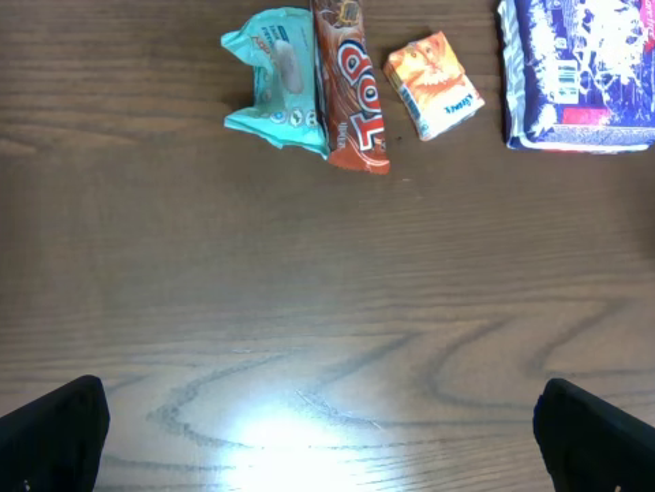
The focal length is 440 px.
Give me the range from the camera to the surface at (x=575, y=99). (in millimetres) Tell me briefly. The surface at (x=575, y=99) sits about 334 millimeters away.
More than 200 millimeters between the camera and the surface at (x=489, y=451)? Write 1 for yes and 0 for no. 1
Tell me if the surface at (x=244, y=332) is nearer to the camera than 210 millimeters. Write 1 for yes and 0 for no. 0
Tell me the distance from the viewpoint to the surface at (x=8, y=222). (in millimetres) Tell me briefly. Close to 331 millimeters.
